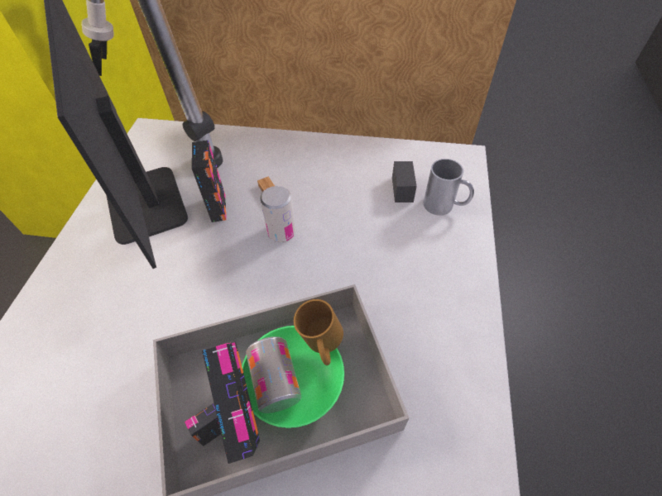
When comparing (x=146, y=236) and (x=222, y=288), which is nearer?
(x=146, y=236)

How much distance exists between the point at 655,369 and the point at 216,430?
1491 millimetres

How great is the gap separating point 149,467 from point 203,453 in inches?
3.54

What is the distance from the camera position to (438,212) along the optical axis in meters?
1.014

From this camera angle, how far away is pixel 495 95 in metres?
2.405

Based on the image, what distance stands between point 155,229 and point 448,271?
67.5cm

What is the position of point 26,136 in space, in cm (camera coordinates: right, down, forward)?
(-97.5, -35.6, 136.6)

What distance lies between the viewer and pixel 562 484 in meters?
1.247

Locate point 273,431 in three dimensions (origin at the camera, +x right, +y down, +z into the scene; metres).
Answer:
(-0.098, 0.314, 0.732)

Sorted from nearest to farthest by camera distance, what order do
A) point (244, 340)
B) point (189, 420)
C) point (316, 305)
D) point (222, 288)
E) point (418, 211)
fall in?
1. point (189, 420)
2. point (316, 305)
3. point (244, 340)
4. point (222, 288)
5. point (418, 211)

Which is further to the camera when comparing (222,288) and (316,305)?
(222,288)

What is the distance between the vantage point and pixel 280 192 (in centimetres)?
90.8

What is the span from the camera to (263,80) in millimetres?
1333

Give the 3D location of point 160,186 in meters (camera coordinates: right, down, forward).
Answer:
(-0.431, -0.156, 1.083)

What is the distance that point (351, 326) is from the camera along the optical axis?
847 millimetres

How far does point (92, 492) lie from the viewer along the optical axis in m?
0.684

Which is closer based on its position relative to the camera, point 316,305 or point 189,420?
point 189,420

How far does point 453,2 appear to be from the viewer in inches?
42.28

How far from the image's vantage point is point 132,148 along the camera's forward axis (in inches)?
36.84

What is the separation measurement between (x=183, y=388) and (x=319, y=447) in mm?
288

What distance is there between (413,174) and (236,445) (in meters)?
0.707

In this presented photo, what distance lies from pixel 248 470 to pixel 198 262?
47.0cm

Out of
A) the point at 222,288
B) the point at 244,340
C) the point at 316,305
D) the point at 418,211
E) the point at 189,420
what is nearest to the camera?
the point at 189,420
